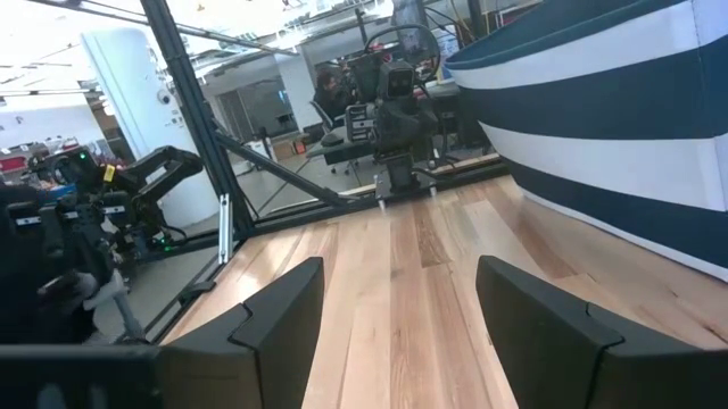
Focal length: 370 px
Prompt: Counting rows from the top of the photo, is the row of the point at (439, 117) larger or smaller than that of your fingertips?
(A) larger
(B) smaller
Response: (B)

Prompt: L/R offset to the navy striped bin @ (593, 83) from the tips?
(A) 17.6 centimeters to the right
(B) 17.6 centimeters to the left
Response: (A)

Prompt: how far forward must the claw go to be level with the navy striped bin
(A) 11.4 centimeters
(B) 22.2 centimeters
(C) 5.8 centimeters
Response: (B)

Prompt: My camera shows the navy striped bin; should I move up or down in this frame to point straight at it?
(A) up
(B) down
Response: (A)

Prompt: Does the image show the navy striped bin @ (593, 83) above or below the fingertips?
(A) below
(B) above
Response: (B)

